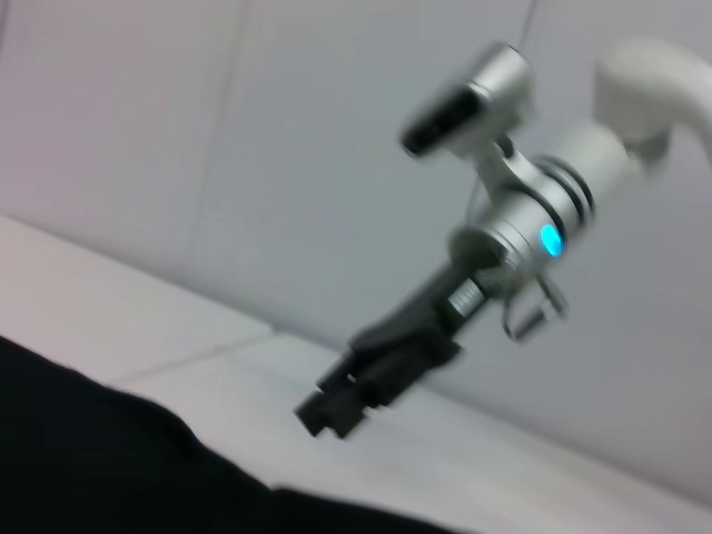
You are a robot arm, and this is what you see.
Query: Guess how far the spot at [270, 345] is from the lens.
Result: About 83.3 cm from the camera.
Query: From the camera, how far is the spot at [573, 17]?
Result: Roughly 77.4 cm.
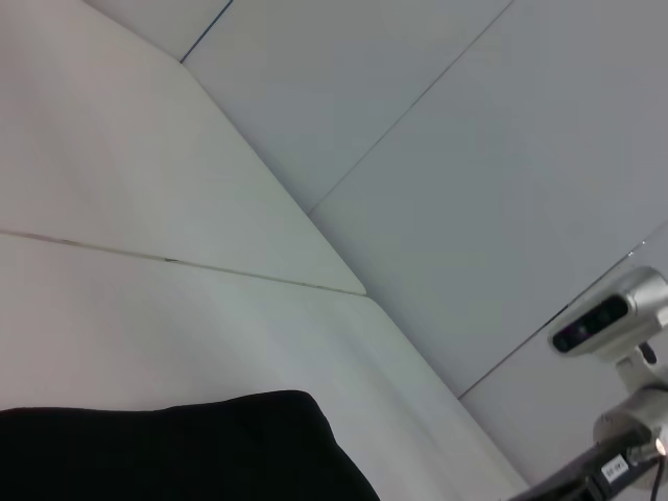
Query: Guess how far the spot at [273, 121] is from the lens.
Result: About 104.7 cm from the camera.
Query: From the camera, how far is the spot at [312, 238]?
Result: Roughly 93.0 cm.
